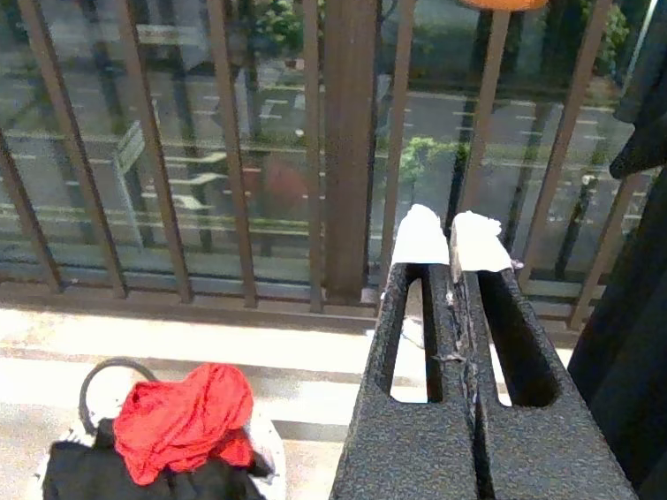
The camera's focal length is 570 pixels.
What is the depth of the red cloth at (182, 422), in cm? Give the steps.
Physical span ≈ 20.3 cm
Opposite edges: (116, 434), (251, 410)
Span in pixels = √((251 - 116)² + (434 - 410)²) = 137 px
Depth = focal length × physical span / span in pixels = 570 × 20.3 / 137 = 84.5 cm
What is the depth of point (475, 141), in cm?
91.3
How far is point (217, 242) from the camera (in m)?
1.11
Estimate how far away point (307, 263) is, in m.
1.11
